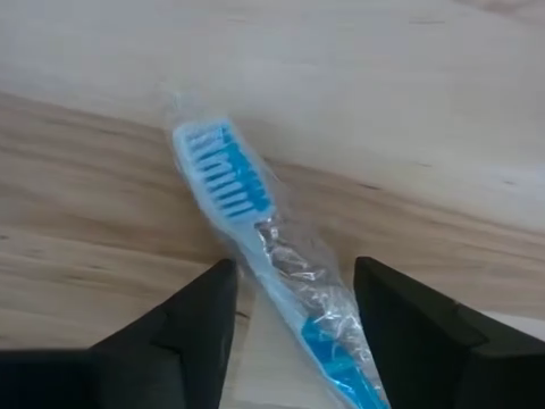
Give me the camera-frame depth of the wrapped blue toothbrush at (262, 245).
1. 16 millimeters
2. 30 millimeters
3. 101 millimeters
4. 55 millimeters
3.
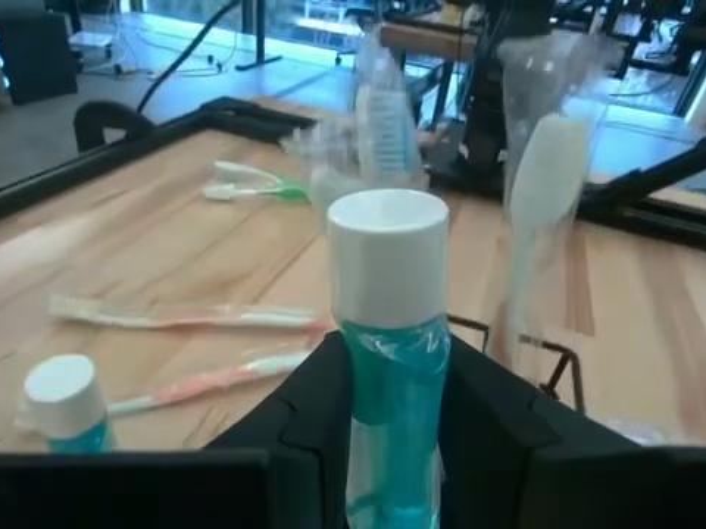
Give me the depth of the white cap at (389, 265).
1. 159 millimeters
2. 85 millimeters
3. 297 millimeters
2.
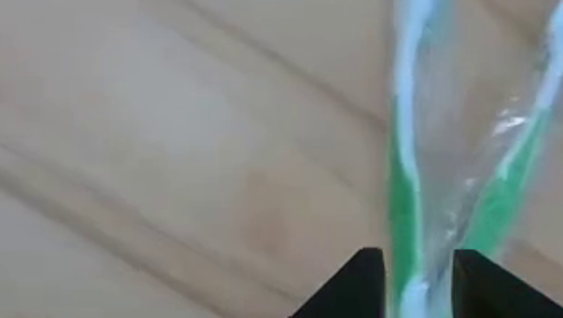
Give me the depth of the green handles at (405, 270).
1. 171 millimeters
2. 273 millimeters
1.
